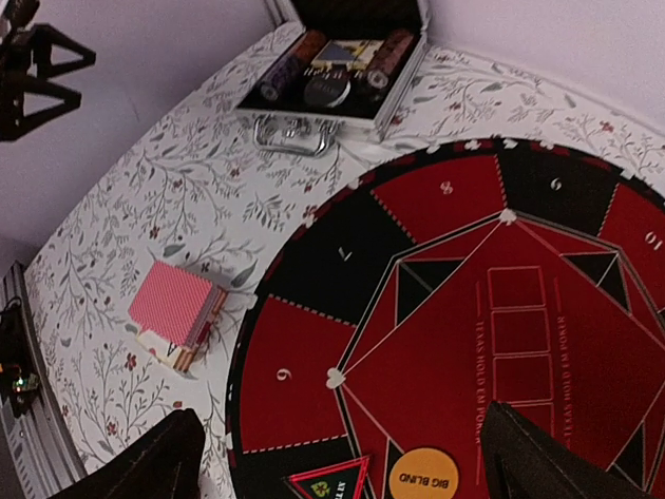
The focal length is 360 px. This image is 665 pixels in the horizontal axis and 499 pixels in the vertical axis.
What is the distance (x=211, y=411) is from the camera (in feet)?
0.925

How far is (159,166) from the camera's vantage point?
0.481m

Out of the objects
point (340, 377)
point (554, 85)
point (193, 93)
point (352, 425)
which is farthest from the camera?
point (193, 93)

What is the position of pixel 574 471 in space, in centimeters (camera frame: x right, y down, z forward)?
(5.0, 4.6, 5.3)

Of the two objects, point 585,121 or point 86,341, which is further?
point 86,341

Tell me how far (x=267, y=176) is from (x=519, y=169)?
273 millimetres

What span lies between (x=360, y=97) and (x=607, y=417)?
416mm

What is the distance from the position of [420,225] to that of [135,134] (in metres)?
0.551

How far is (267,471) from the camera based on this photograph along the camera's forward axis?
0.798ft

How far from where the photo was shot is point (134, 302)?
1.048ft

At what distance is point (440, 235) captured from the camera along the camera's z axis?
30.6 cm

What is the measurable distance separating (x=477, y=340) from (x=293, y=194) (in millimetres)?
233

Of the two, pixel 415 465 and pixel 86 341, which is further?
pixel 86 341

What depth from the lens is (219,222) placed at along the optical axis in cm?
38.9

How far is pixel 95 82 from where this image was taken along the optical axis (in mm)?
481

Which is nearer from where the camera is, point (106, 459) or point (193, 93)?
point (106, 459)

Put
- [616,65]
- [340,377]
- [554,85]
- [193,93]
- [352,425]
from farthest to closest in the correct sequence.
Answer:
[193,93] > [554,85] > [616,65] > [340,377] > [352,425]

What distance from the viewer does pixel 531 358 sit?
0.768 ft

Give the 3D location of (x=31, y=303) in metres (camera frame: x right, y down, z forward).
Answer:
(-0.480, 0.086, 0.430)

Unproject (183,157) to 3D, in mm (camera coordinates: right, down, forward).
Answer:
(-213, -131, 474)

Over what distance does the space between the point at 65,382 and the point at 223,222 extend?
287 millimetres

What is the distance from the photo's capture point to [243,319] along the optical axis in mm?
317

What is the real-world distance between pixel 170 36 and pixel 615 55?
69.7cm
